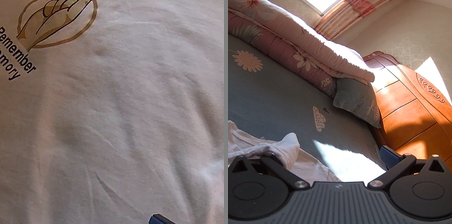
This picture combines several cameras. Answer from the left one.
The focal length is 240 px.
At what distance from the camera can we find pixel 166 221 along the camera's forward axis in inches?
4.38

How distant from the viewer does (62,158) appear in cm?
16.9

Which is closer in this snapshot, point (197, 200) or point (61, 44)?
point (197, 200)

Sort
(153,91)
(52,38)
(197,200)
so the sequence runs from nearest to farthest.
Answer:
1. (197,200)
2. (153,91)
3. (52,38)

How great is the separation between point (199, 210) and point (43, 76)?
0.154 m

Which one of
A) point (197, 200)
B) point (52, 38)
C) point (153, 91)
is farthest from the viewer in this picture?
point (52, 38)

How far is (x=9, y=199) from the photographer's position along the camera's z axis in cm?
16.5

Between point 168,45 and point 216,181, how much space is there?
0.349 feet

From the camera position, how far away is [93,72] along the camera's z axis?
0.185m

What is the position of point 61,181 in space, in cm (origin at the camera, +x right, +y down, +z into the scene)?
(-3.6, 4.9, 16.5)

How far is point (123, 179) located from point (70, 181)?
38 millimetres

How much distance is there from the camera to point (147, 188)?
15.7 centimetres

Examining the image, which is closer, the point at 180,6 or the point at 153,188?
the point at 153,188

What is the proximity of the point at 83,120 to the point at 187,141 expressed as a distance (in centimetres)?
7.6

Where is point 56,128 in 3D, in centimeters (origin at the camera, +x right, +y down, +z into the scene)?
(-4.1, 1.2, 17.6)

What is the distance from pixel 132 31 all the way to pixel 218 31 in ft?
0.237

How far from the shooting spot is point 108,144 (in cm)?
16.8

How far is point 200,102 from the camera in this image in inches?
6.63

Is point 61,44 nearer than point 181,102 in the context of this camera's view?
No

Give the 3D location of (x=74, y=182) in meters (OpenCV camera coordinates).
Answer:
(-0.026, 0.050, 0.164)

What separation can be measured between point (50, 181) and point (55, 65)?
0.091 meters

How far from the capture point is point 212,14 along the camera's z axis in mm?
188

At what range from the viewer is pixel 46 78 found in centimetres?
18.8
